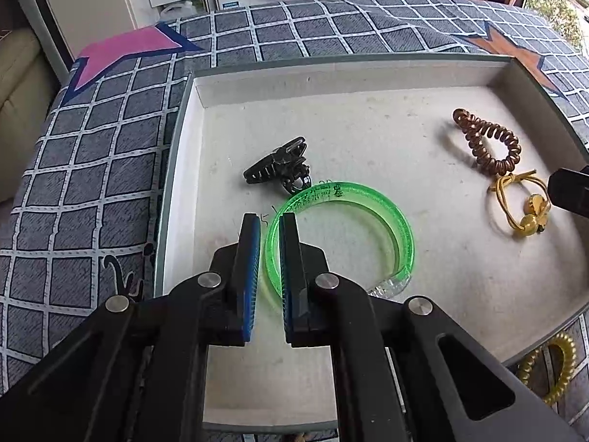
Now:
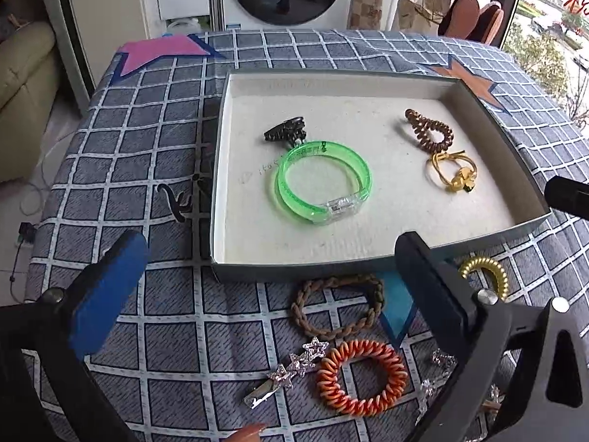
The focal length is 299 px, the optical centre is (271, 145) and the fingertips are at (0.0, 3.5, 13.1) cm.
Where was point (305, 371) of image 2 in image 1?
out of view
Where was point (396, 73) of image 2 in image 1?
[432, 53]
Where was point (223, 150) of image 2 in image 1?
[178, 210]
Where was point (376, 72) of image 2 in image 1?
[404, 54]
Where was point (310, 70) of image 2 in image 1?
[312, 60]
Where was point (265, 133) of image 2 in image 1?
[247, 172]
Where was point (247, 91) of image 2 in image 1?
[223, 98]
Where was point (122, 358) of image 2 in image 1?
out of view
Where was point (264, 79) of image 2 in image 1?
[248, 79]
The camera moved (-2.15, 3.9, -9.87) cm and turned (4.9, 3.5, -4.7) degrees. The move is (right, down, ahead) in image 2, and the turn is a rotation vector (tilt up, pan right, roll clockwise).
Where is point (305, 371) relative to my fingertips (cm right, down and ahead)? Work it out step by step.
Match in image 1: out of view, so can't triangulate
Estimated depth: about 14.1 cm
Right of the camera: about 2.1 cm
Down from the camera: about 13.5 cm
From the fingertips = (right, down, depth) - fingertips = (2.1, 13.5, 14.1) - (0.0, 3.5, 13.1) = (2.1, 10.0, 1.0) cm
If I closed now, would that point be between the fingertips? no
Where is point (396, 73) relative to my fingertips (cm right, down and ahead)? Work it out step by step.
Match in image 1: (432, 53)
Lens distortion: significant, but it mostly cancels in the depth
Without the rotation = (432, 53) rotated by (-4.9, -3.5, 4.7) degrees = (412, 95)
Disparity in y = 95 - 73 = 22 px
Pixels from centre = 95 - 145 = -50 px
Depth = (focal length * move down - pixels from centre * move ahead) / disparity = (299 * 3.9 - (-50) * (-9.87)) / 22 = (1166.1 - 493.5) / 22 = 672.6 / 22 = 30.6 cm
Right of the camera: about 14.0 cm
Down from the camera: about -8.0 cm
From the fingertips = (right, down, depth) - fingertips = (14.0, -8.0, 30.6) - (0.0, 3.5, 13.1) = (14.0, -11.5, 17.5) cm
If I closed now, would that point be between the fingertips? no
